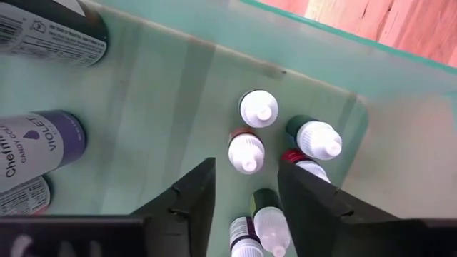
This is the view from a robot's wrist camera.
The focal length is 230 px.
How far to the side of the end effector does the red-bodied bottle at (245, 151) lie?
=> 0.3 cm to the left
